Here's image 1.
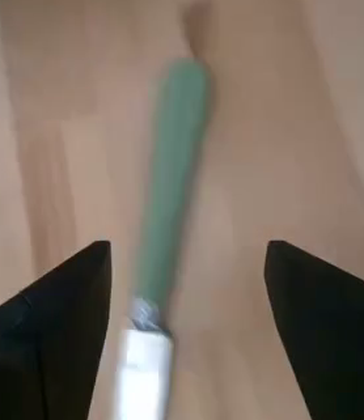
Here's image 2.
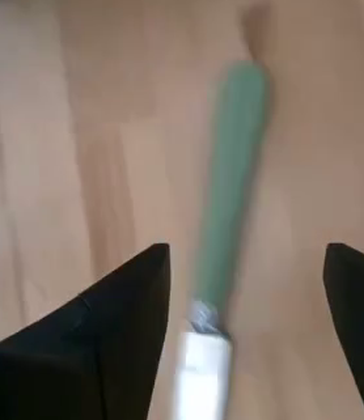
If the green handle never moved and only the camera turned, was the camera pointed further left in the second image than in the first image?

yes

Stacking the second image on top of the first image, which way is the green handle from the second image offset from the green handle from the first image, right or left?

right

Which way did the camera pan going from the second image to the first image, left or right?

right

